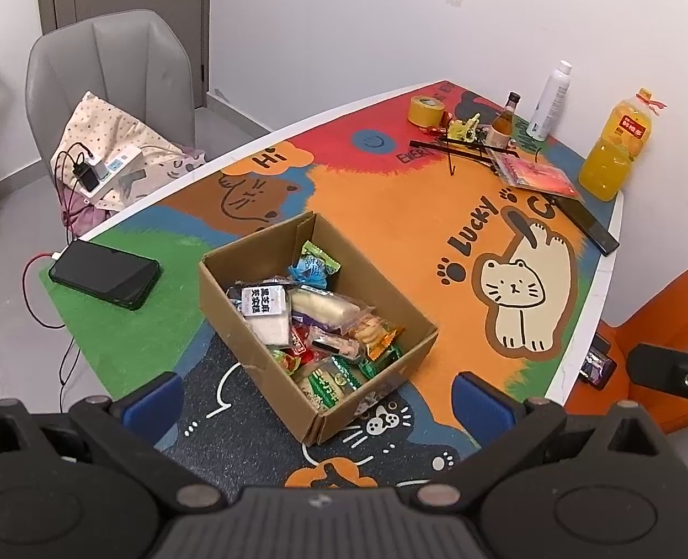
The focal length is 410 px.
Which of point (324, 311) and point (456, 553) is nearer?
point (456, 553)

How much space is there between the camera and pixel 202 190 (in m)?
0.634

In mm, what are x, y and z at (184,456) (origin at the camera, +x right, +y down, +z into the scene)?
(-162, 183, 371)

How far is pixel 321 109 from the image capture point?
5.480 ft

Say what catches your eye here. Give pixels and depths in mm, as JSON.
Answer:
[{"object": "white spray can", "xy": [549, 100], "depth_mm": 908}, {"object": "black phone", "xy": [105, 273], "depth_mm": 481}, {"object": "open cardboard box", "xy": [262, 367], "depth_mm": 372}, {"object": "grey chair", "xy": [108, 75], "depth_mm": 901}, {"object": "orange juice bottle", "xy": [616, 152], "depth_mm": 772}, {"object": "colourful cat-print table mat", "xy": [406, 218], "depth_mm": 667}]

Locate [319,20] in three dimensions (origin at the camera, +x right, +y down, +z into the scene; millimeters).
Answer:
(-82, -1034, 1407)

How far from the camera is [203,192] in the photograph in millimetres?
629

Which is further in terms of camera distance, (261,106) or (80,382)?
(261,106)

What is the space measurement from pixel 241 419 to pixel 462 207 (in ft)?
1.729

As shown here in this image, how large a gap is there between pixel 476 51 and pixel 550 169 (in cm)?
50.4

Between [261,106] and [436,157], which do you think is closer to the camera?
[436,157]

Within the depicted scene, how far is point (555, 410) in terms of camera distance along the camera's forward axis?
0.084 meters

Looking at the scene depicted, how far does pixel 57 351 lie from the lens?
1130mm

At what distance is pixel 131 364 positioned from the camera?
1.383 feet

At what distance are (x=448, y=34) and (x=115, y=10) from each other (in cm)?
151.5

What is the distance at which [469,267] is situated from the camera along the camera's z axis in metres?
0.618

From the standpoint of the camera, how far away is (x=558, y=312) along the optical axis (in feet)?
1.950

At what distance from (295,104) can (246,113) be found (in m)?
0.425
